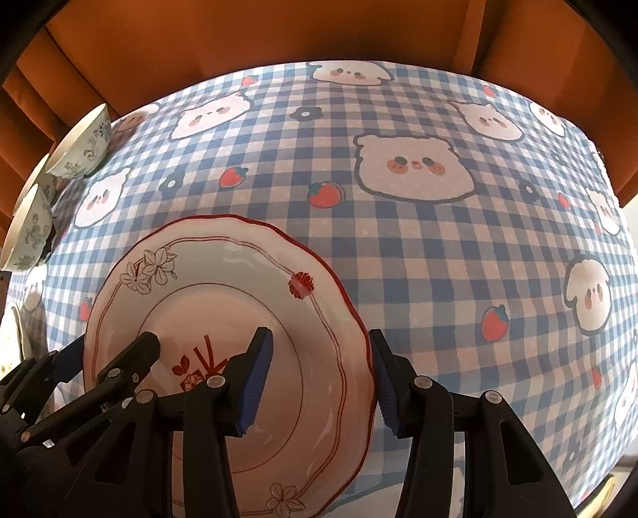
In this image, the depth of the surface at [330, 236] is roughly 0.15 m.
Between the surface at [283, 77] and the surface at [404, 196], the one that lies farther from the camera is the surface at [283, 77].
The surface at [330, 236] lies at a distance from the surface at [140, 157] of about 0.25 m.
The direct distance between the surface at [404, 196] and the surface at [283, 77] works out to 0.24 m.
